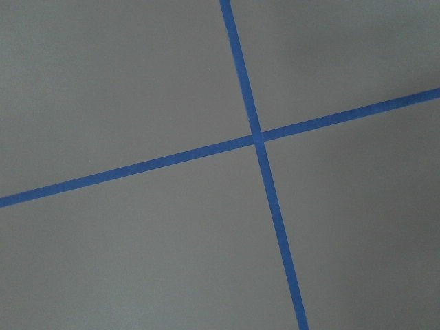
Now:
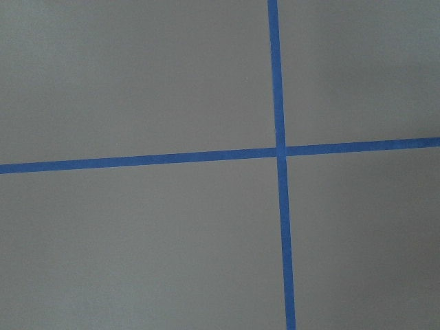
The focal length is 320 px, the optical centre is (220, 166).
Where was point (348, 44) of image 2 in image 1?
[306, 15]
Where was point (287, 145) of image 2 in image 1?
[262, 130]
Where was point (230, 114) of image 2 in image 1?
[199, 109]
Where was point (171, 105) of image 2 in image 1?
[137, 111]
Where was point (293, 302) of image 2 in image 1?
[298, 287]
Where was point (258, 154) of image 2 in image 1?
[235, 145]
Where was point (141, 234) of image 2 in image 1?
[133, 248]
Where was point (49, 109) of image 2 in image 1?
[16, 138]
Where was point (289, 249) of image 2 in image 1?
[284, 235]
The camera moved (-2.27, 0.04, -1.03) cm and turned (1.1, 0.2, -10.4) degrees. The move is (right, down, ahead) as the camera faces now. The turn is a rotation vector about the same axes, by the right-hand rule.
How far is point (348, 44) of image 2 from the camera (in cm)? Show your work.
Match in image 1: (306, 15)
Lens distortion: small
Without the rotation = (306, 15) rotated by (-1.1, -0.2, 10.4) degrees = (329, 40)
Shift in x = 329 - 348 = -19 px
Pixels from centre = 329 - 220 = 109 px
Depth = (focal length * move right - pixels from centre * move ahead) / shift = (320 * (-2.27) - 109 * (-1.03)) / (-19) = (-726.4 - (-112.27)) / (-19) = -614.13 / (-19) = 32.3 cm
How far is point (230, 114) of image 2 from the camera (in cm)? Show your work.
Match in image 1: (199, 109)
Lens distortion: small
Without the rotation = (199, 109) rotated by (-1.1, -0.2, 10.4) degrees = (208, 112)
Shift in x = 208 - 230 = -22 px
Pixels from centre = 208 - 220 = -12 px
Depth = (focal length * move right - pixels from centre * move ahead) / shift = (320 * (-2.27) - (-12) * (-1.03)) / (-22) = (-726.4 - 12.36) / (-22) = -738.76 / (-22) = 33.6 cm
